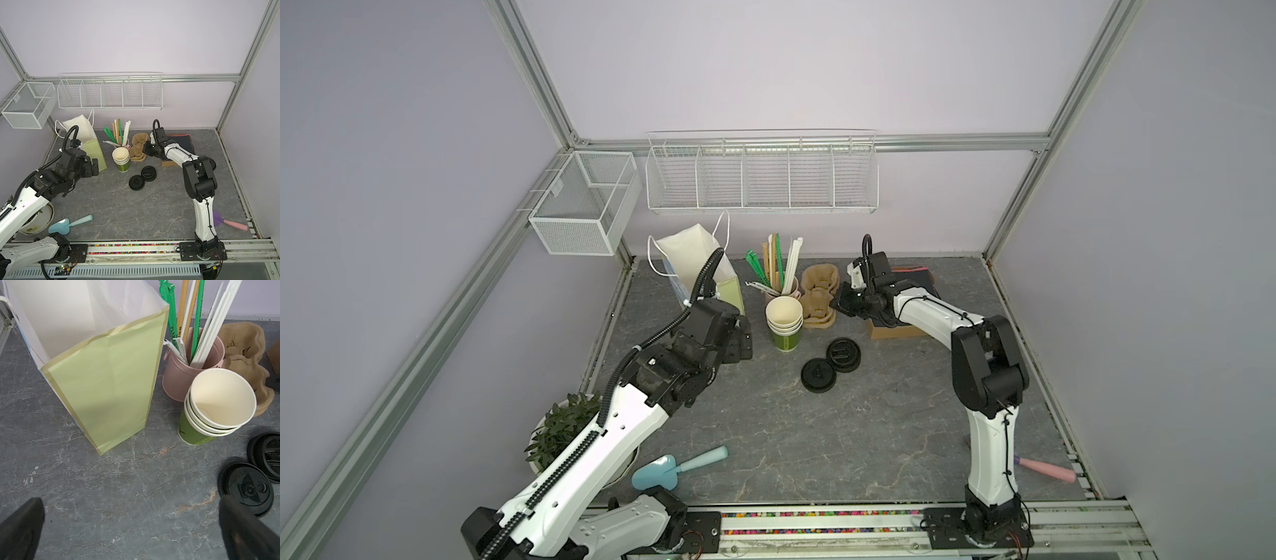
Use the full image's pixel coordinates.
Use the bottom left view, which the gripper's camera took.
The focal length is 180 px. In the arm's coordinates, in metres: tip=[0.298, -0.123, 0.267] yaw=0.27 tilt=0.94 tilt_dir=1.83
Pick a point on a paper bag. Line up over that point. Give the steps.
Paper bag: at (104, 388)
Going straight down, the gripper lands at: (124, 507)
Offset right in the picture ≈ -0.021 m
Offset up in the picture ≈ 0.101 m
Picture right, in the arm's axes = (cos(yaw), sin(yaw)) = (cos(0.27), sin(0.27)) = (0.964, 0.267)
Picture up, in the arm's axes = (-sin(yaw), cos(yaw)) = (-0.267, 0.964)
Move = offset right × picture right + offset up × picture up = -0.021 × (0.964, 0.267) + 0.101 × (-0.267, 0.964) = (-0.047, 0.092) m
Target = tip + move = (0.298, -0.123) + (-0.047, 0.092) = (0.251, -0.031) m
Distance to move = √((-0.047)² + 0.092²) = 0.103 m
Lined up before the move (within 0.02 m)? 0.103 ≥ 0.02, so no
